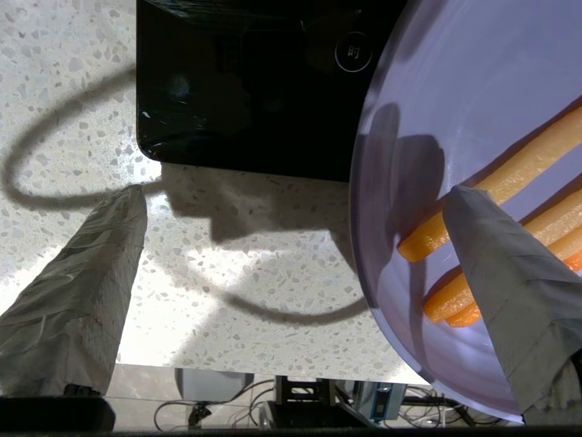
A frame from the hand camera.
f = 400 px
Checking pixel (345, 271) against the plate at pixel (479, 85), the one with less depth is the plate at pixel (479, 85).
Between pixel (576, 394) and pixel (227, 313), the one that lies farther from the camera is pixel (227, 313).
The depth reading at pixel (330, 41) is 127 millimeters.
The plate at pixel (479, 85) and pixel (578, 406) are 89 millimeters apart.
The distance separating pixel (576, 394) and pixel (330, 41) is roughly 110 millimeters.
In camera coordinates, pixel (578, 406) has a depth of 70 millimeters.
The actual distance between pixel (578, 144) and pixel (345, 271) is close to 91 millimeters.
